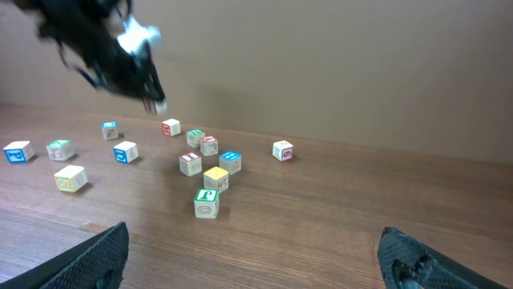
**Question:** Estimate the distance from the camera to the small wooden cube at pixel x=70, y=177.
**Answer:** Looks like 0.400 m.

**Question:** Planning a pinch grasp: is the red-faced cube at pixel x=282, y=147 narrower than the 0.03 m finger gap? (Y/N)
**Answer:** N

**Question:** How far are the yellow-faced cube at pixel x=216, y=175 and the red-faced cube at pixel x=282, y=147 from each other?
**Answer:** That's roughly 0.160 m.

